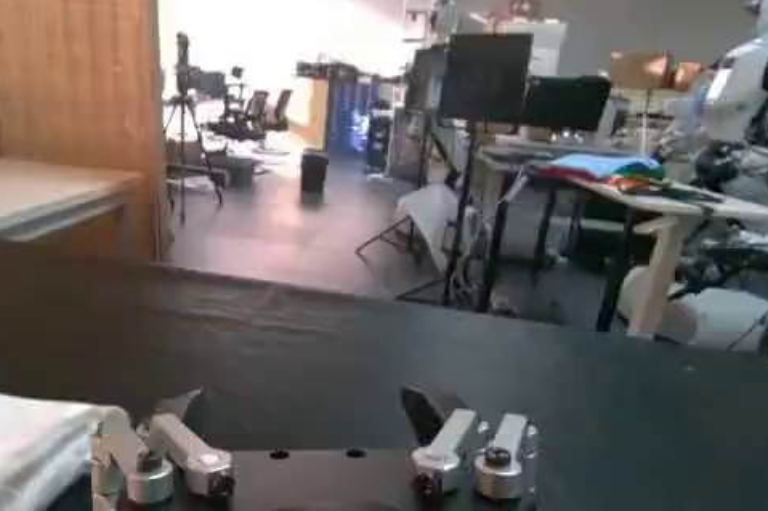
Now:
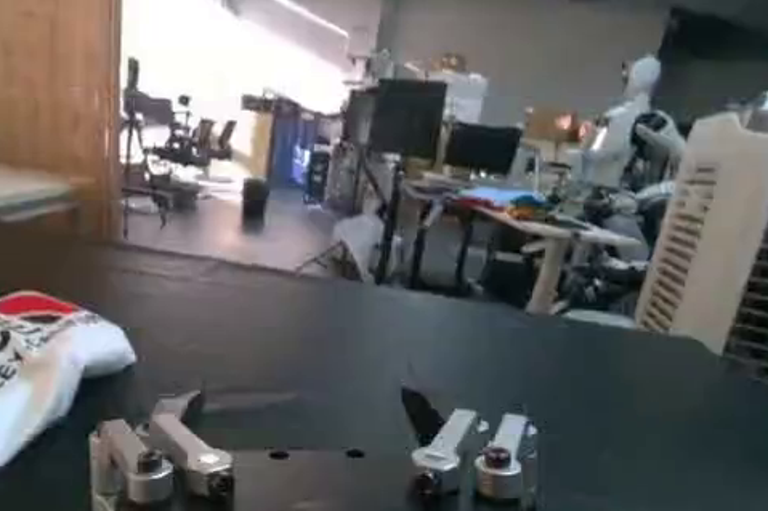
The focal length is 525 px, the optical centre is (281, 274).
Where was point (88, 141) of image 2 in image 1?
[135, 135]
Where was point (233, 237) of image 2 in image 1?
[292, 215]
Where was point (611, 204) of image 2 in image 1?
[735, 163]
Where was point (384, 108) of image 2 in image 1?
[455, 68]
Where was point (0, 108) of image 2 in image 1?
[42, 102]
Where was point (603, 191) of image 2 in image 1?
[724, 148]
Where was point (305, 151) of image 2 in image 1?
[364, 117]
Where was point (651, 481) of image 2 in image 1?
out of view
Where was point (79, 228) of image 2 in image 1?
[125, 224]
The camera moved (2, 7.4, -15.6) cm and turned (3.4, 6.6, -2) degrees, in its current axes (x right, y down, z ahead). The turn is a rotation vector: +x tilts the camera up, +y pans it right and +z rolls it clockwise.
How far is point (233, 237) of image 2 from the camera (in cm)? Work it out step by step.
In image 1: (292, 215)
Lens distortion: small
Without the rotation = (292, 215) rotated by (-3.4, -6.6, 2) degrees = (233, 246)
Disparity in y = 246 − 237 = 9 px, too small to triangulate
Depth by eye ≈ 483.5 cm
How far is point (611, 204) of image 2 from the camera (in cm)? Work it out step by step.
In image 1: (735, 163)
Lens distortion: too large to triangulate
Depth by eye ≈ 253.3 cm
